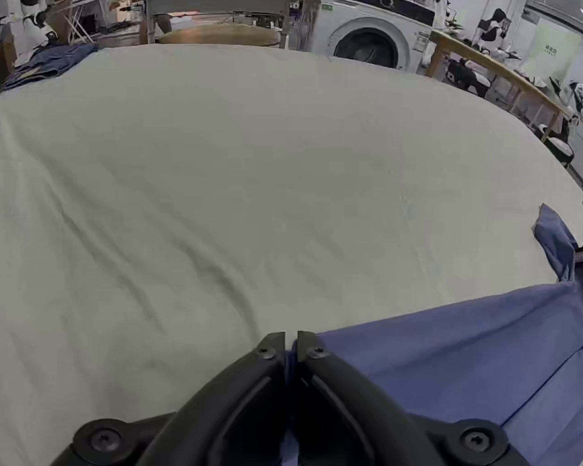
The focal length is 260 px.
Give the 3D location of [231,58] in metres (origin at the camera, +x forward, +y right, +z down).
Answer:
(0.534, -0.146, -0.430)

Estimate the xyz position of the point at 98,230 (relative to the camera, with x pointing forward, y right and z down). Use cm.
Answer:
(19.3, -17.4, -0.1)

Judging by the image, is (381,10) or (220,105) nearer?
(220,105)

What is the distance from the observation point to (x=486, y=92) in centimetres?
302.2

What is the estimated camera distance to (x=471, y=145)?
0.450 metres

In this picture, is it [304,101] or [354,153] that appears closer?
[354,153]

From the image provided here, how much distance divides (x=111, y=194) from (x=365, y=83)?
58.4 cm

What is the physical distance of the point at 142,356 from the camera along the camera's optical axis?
14.5 centimetres

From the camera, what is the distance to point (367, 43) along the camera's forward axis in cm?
101.2

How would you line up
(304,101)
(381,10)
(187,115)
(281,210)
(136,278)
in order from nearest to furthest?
(136,278) < (281,210) < (187,115) < (304,101) < (381,10)

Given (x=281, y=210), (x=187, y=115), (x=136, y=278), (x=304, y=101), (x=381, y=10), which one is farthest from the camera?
(x=381, y=10)

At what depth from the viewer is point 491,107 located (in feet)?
2.520

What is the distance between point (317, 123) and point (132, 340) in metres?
0.355

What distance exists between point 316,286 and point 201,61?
1.900 feet

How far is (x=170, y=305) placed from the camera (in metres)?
0.172

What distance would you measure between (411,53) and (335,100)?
1032 mm

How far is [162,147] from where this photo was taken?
10.86 inches

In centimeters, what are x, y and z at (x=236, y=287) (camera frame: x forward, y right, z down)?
(19.1, -4.1, 4.2)

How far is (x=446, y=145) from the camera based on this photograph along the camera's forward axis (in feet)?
1.355

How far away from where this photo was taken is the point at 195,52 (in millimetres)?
548

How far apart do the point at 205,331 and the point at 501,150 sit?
0.724 meters

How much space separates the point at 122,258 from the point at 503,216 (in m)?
0.487

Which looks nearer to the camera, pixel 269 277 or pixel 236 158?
pixel 269 277
